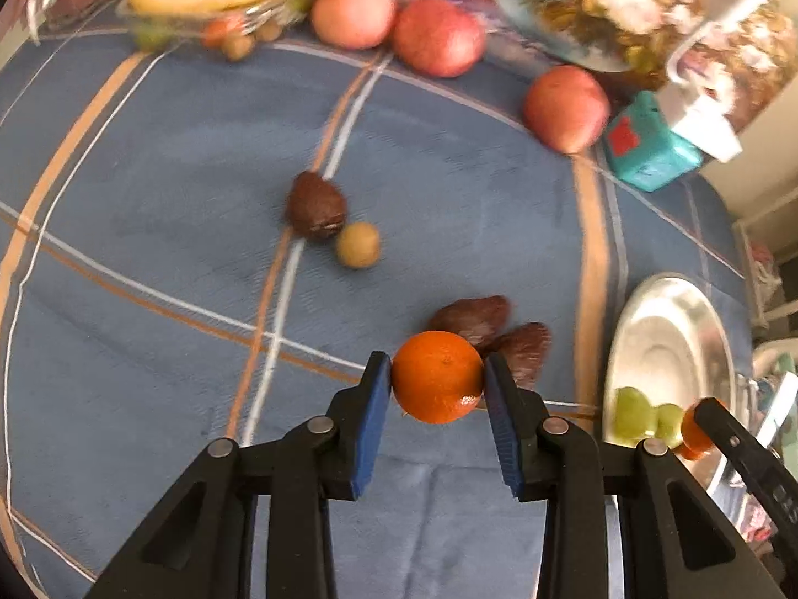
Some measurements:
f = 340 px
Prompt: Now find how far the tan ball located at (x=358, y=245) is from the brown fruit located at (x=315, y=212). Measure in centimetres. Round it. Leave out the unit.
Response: 3

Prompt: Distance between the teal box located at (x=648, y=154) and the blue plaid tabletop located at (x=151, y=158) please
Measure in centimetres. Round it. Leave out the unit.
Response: 42

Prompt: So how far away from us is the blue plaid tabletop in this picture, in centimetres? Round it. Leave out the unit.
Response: 16

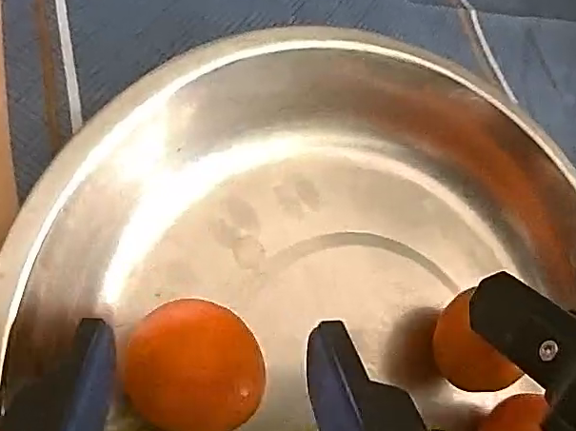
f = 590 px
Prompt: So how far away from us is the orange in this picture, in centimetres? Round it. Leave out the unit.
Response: 13

